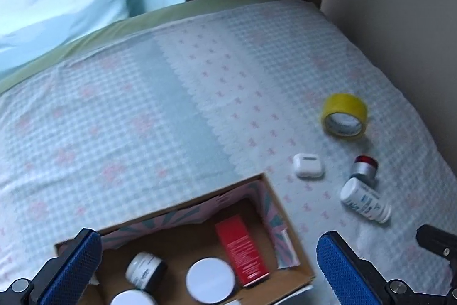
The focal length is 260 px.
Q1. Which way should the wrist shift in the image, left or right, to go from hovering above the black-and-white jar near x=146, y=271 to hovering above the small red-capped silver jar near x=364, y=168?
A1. Right.

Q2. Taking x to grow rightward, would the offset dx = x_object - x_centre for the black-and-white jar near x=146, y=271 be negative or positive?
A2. Negative.

